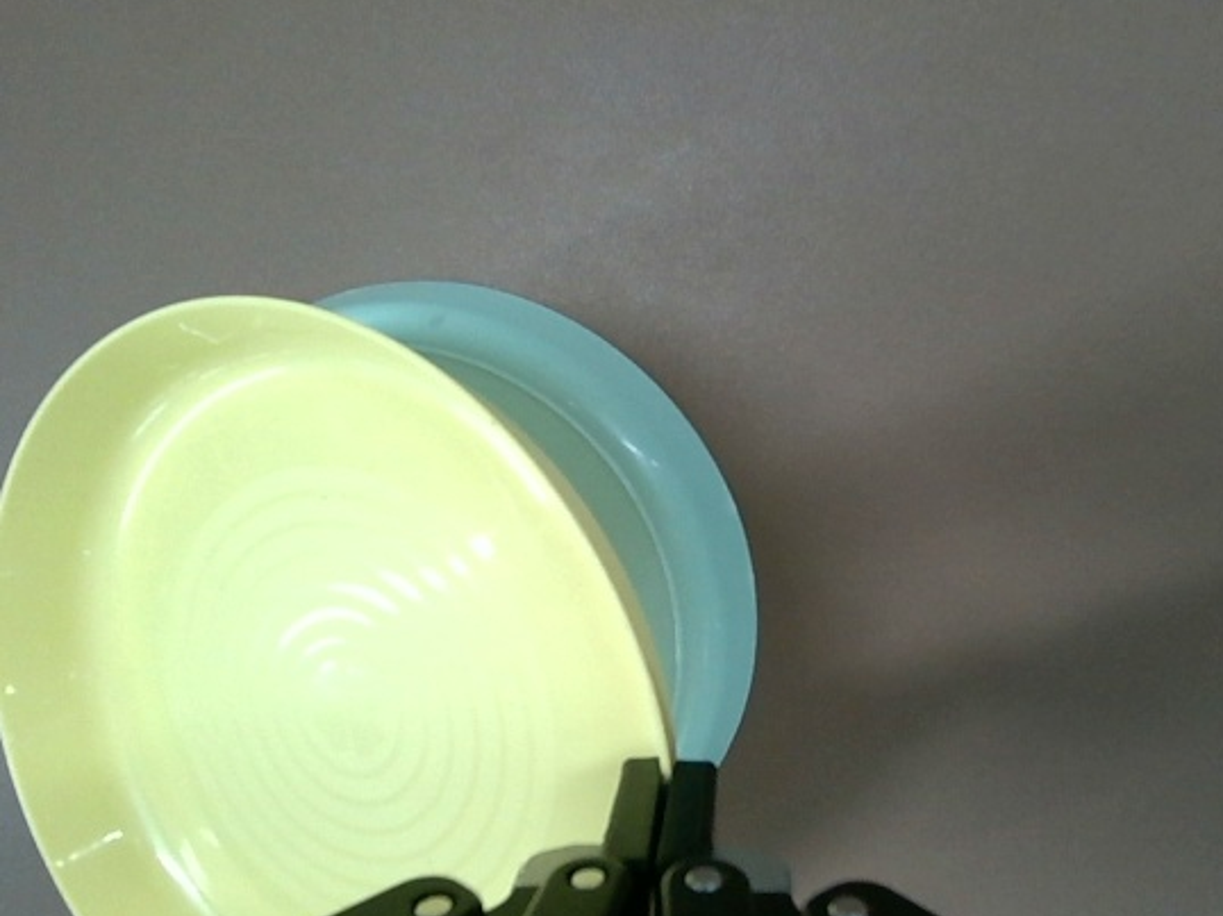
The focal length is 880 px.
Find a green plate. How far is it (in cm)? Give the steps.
Location: (683, 517)
Opposite edges: (442, 282), (751, 676)
Apparent size = √((751 − 442)² + (676 − 282)²) = 501 px
Physical size ≈ 13.4 cm
Depth = focal length × physical size ÷ apparent size = 880 × 13.4 ÷ 501 = 23.5 cm
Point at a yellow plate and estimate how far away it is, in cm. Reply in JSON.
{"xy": [319, 653], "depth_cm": 18.7}
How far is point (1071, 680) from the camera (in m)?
0.227
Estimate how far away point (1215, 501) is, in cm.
21.2
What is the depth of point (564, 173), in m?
0.229
